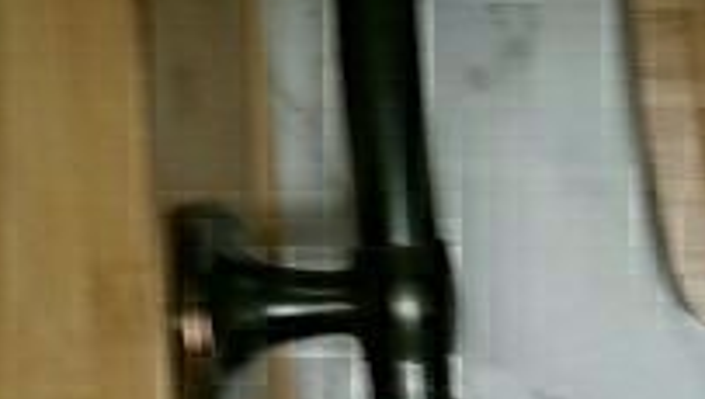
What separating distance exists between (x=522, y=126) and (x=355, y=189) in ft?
0.319

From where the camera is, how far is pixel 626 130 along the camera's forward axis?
13.21 inches

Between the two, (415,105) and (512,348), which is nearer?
(415,105)

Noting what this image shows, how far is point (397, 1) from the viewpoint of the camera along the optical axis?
10.21 inches

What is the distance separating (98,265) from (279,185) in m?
0.131

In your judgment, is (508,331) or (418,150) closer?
(418,150)

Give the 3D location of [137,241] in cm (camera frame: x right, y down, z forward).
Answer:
(-4.4, 0.8, 22.5)

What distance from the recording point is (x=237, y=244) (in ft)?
0.899

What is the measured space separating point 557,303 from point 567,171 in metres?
0.042

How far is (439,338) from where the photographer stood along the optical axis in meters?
0.257

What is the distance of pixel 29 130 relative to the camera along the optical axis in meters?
0.227

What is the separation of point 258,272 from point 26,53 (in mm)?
76

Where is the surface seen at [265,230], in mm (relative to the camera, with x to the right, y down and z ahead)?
(-27, 10, 333)

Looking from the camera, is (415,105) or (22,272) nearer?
(22,272)

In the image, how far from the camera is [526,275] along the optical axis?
1.126 feet

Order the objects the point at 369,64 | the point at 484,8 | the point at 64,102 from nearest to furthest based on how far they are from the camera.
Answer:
1. the point at 64,102
2. the point at 369,64
3. the point at 484,8

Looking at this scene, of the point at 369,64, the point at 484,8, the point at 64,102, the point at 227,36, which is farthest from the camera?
the point at 484,8

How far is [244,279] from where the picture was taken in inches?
10.23

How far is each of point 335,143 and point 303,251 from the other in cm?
3.7

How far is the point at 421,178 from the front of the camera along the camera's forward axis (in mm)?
260

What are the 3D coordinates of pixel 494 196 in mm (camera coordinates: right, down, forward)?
(46, -1, 343)

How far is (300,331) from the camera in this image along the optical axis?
0.865 feet

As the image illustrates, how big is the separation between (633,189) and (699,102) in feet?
0.119
